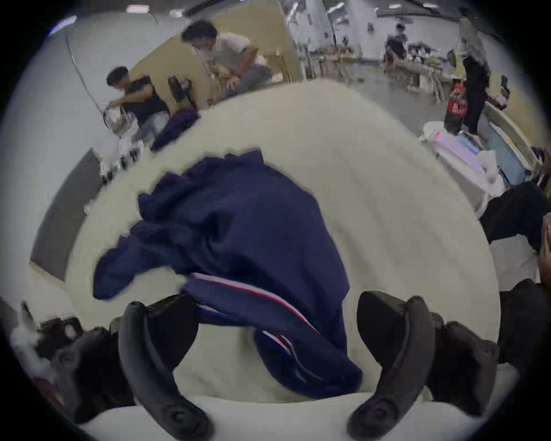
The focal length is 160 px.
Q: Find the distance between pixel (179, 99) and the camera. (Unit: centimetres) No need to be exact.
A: Depth: 125 centimetres.
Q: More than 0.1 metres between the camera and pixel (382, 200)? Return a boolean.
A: true
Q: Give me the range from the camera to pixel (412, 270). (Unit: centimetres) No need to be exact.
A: Somewhere near 13 centimetres.
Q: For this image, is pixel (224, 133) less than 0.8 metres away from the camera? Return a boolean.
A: true
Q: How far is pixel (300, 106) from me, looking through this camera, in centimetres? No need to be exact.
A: Depth: 39 centimetres.
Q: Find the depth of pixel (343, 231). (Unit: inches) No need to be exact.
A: Estimated at 7 inches.
